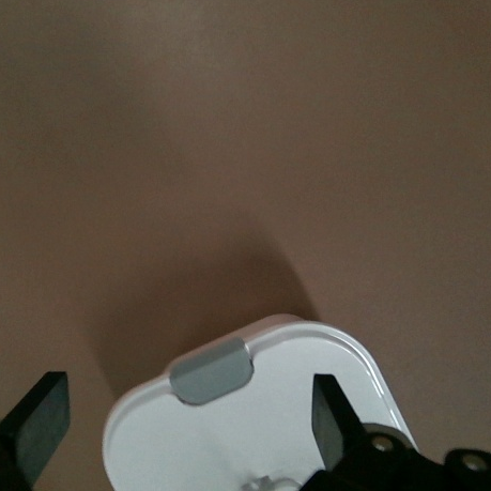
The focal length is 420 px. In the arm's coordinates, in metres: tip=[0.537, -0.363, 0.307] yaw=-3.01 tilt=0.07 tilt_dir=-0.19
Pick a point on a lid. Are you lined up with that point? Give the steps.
Lid: at (220, 424)
Going straight down, the gripper lands at: (226, 275)
Offset right in the image ~ 0.002 m
Offset up in the image ~ -0.094 m
Image right, in the arm's axes = (cos(yaw), sin(yaw)) = (cos(-3.01), sin(-3.01)) = (-0.991, -0.131)
Image up, in the arm's axes = (-sin(yaw), cos(yaw)) = (0.131, -0.991)
Move = offset right * image right + offset up * image up = 0.002 * (-0.991, -0.131) + (-0.094) * (0.131, -0.991) = (-0.014, 0.093) m
Target = tip + move = (0.537, -0.363) + (-0.014, 0.093) = (0.523, -0.270) m
Length of the move = sqrt((-0.014)**2 + 0.093**2) = 0.094 m
Lined up (within 0.02 m)? 0.094 >= 0.02, so no
